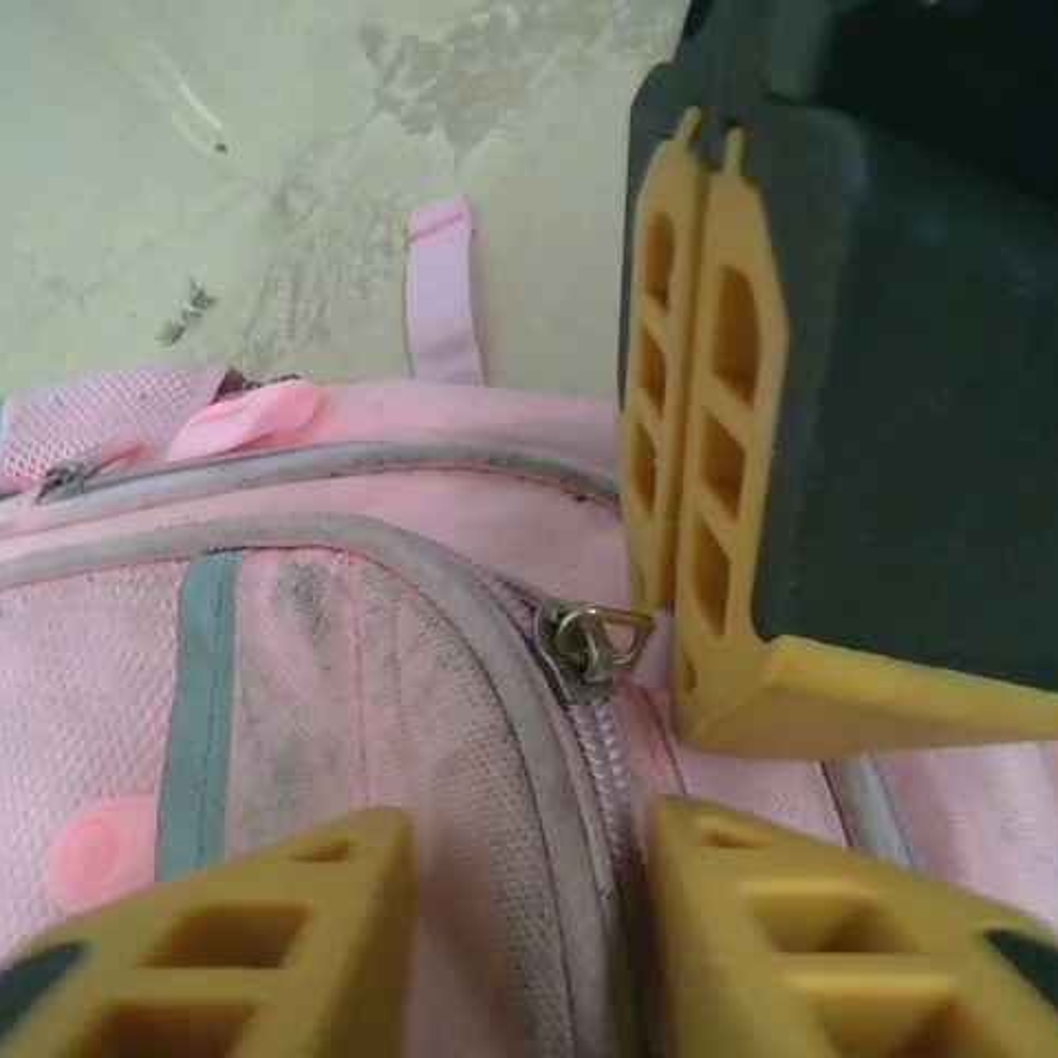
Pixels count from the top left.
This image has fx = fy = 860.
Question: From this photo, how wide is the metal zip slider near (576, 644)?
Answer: Something like 0.5 in.

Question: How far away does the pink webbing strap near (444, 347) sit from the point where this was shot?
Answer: The pink webbing strap near (444, 347) sits about 12.2 in away.

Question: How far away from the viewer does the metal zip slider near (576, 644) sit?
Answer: That's 3.8 in.

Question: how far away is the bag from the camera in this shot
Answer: About 4.4 in.

